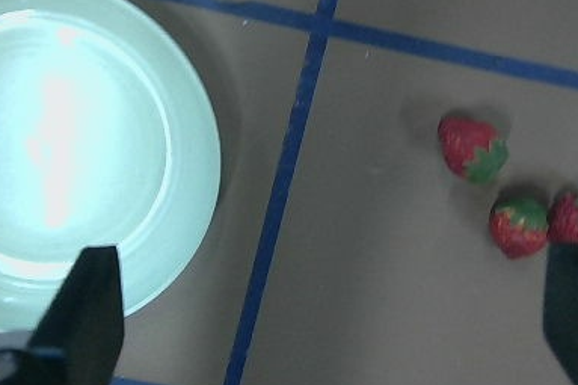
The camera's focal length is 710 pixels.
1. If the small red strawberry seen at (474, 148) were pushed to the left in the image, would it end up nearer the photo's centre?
yes
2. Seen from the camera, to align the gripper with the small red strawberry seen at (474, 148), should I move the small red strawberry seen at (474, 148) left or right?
left
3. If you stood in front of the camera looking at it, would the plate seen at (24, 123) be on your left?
no
